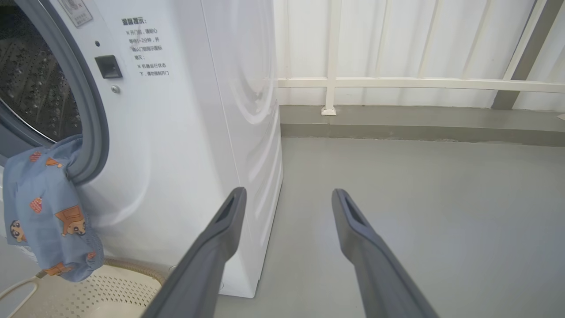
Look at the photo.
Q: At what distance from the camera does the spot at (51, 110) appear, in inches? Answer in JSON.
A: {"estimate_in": 18.5}
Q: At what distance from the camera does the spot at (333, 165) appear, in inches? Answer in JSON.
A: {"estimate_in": 32.9}
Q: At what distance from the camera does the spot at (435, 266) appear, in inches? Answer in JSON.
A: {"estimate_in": 18.9}
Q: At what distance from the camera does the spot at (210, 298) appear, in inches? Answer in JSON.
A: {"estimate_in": 2.6}
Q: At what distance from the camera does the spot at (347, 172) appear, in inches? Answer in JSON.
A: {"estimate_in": 31.2}
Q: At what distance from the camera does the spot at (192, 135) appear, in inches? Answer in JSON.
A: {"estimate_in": 8.9}
